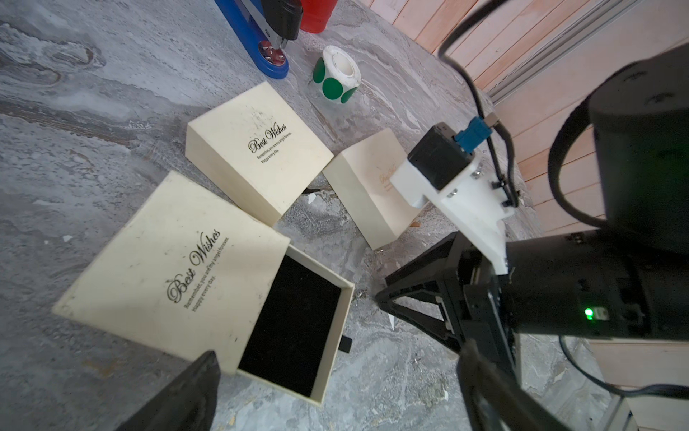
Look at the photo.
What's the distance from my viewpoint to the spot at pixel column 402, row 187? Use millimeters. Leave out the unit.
164

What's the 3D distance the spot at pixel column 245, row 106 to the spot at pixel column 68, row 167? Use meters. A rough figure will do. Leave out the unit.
0.11

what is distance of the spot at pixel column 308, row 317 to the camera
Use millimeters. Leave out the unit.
165

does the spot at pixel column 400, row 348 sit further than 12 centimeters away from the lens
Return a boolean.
True

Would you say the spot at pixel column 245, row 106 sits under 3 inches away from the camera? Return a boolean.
False

